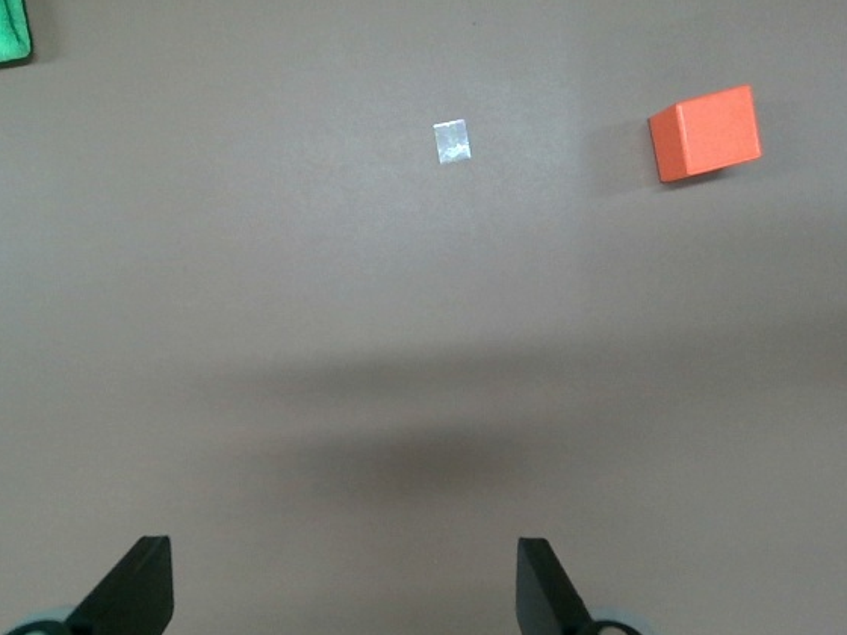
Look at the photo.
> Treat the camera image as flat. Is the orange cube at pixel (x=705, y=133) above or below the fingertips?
Above
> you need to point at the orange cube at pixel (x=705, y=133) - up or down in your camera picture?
Up
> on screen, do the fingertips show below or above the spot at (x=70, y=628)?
Above
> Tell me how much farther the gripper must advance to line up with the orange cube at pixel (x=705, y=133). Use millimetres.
243 millimetres
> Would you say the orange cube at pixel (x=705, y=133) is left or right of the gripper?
Right
